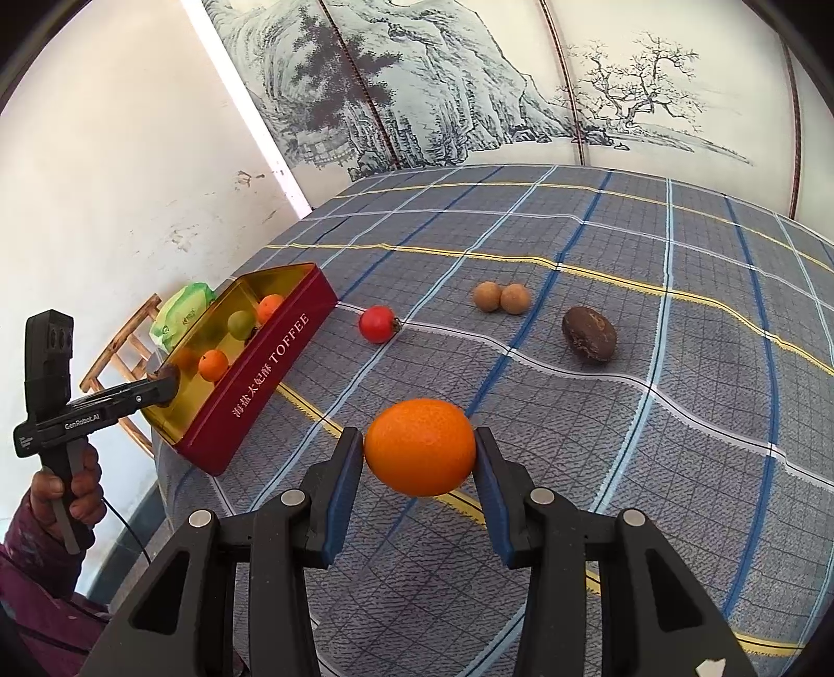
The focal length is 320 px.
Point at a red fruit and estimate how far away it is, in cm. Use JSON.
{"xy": [377, 323], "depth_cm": 26.2}
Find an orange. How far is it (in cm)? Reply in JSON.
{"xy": [420, 447], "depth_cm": 10.0}
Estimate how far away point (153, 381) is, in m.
0.204
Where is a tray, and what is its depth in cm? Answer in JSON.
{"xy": [271, 375], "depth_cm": 27.9}
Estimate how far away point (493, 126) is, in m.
0.574
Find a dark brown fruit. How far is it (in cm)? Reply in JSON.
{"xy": [589, 334], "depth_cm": 18.0}
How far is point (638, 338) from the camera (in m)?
0.188
